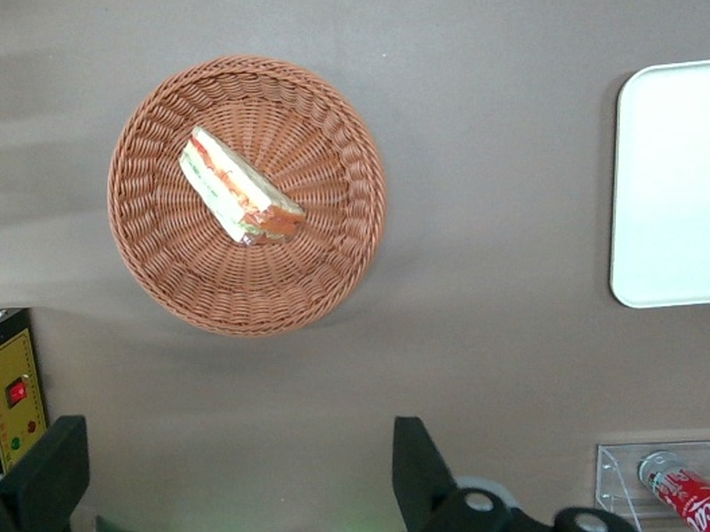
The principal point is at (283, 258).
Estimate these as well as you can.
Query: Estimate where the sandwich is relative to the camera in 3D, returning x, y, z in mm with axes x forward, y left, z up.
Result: 490, 42, 61
